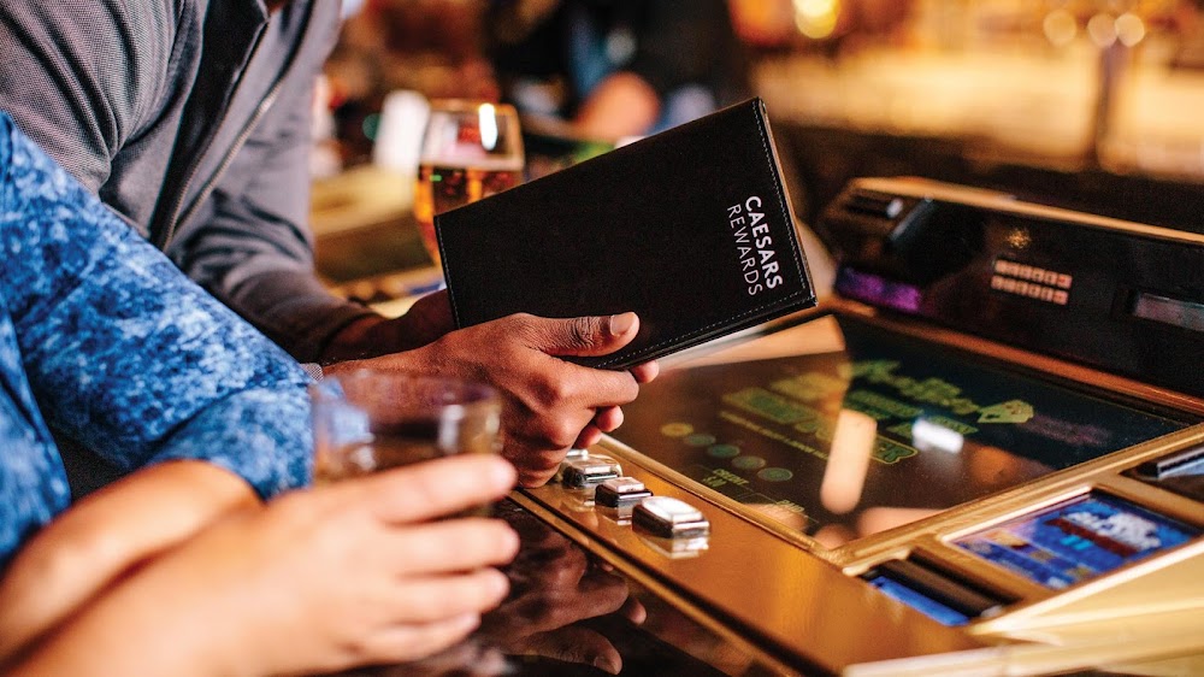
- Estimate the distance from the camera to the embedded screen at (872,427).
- around 112cm
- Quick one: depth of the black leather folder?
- around 105cm
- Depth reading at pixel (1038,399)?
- around 116cm
